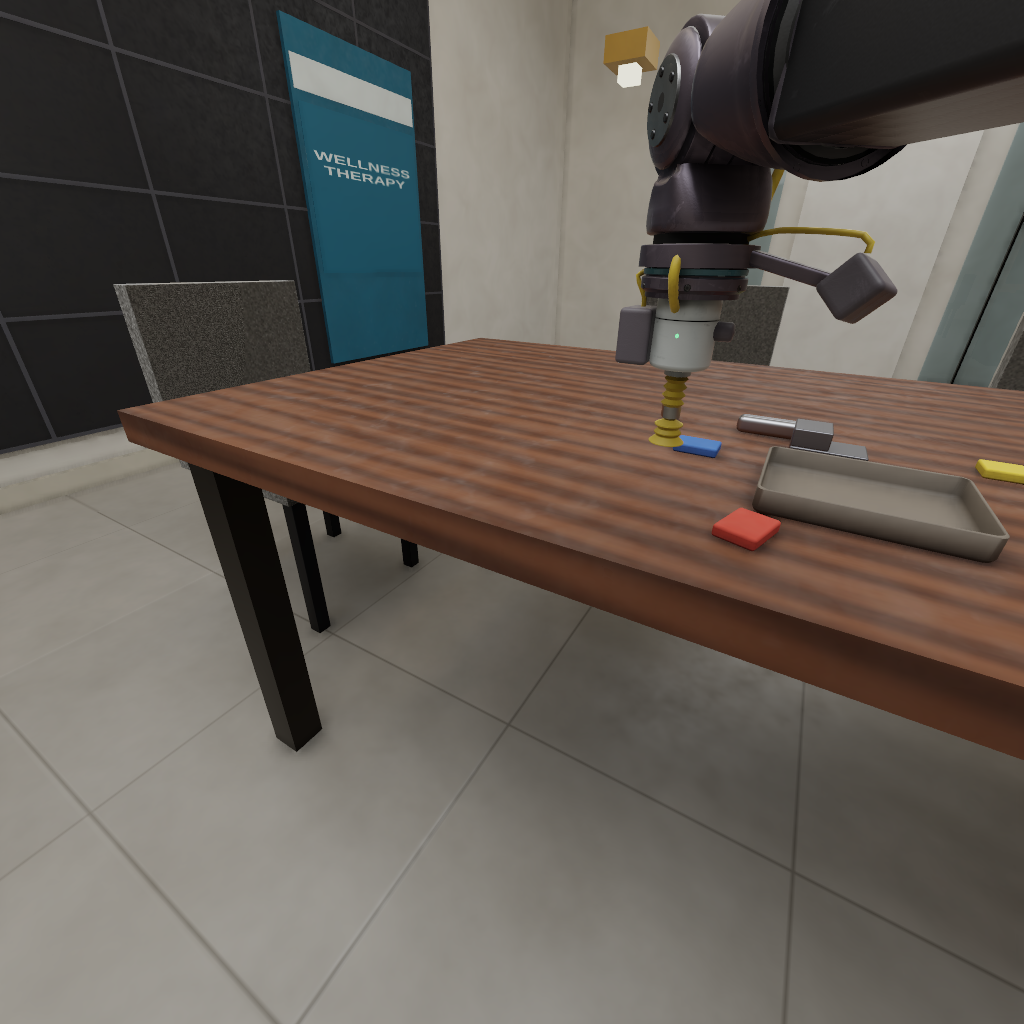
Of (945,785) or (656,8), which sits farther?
(656,8)

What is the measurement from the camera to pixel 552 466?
1.812ft

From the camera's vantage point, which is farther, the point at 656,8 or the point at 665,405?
the point at 656,8

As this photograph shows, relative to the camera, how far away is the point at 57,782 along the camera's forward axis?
990 millimetres

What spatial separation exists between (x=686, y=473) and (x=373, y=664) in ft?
3.44

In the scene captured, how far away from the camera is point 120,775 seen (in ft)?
3.30

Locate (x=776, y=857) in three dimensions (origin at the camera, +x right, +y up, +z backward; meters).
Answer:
(0.489, -0.639, -0.882)

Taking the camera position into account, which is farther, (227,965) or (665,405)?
(227,965)

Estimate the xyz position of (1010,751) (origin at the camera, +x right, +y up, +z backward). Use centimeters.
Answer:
(29.8, -14.3, -28.5)

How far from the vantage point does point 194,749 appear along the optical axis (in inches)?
41.77

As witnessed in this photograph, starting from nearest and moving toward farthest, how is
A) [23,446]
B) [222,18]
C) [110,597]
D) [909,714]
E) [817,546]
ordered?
[909,714], [817,546], [110,597], [23,446], [222,18]

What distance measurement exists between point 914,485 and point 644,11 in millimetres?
6091

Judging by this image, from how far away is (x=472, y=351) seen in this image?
4.142ft

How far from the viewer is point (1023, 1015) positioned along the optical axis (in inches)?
27.51

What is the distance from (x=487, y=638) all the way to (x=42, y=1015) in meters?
0.99

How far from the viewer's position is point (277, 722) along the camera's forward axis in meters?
1.05

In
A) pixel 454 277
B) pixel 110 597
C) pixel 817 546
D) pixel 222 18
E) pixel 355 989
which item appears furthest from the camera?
pixel 454 277

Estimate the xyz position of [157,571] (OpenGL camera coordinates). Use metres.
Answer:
(-1.236, -0.207, -1.662)

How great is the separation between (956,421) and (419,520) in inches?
32.91

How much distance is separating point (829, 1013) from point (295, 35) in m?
4.07

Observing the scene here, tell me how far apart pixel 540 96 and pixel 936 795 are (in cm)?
585.8

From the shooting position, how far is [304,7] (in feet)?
8.38

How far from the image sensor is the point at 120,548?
1791 millimetres
